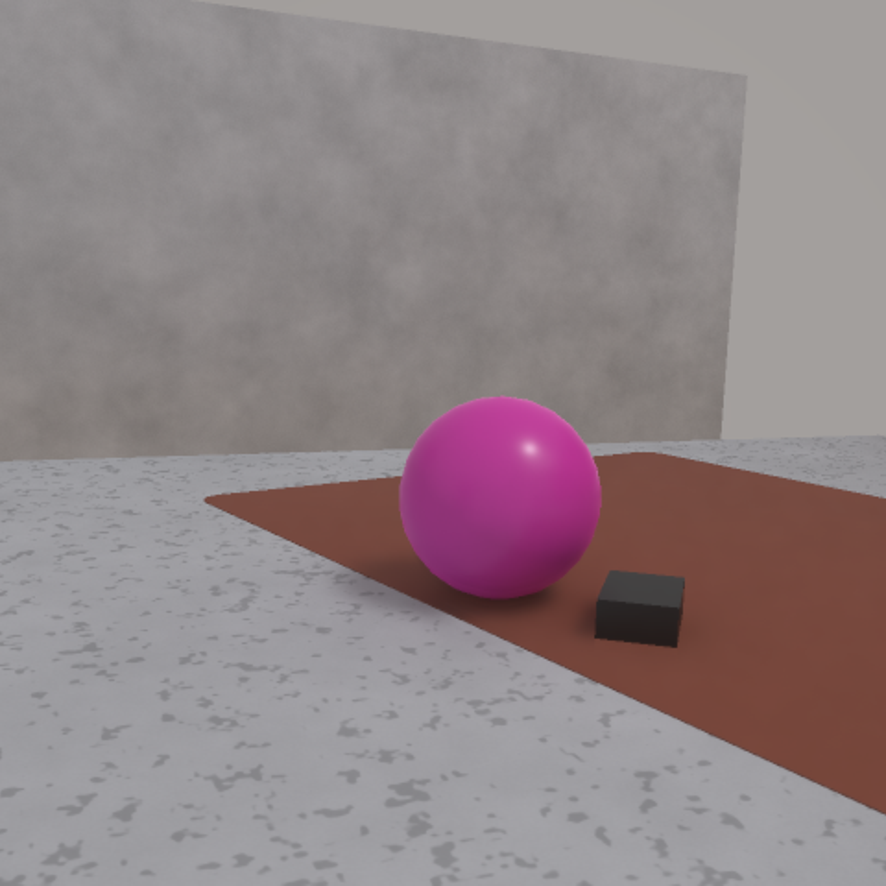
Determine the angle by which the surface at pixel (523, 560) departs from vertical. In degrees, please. 24°
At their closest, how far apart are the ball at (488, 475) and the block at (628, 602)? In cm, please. 1.0 centimeters
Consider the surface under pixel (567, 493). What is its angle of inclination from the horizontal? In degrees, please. 77°
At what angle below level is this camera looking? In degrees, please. 9°
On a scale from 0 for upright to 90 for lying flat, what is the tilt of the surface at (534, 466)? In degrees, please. 27°
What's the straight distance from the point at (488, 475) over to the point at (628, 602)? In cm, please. 5.6 centimeters
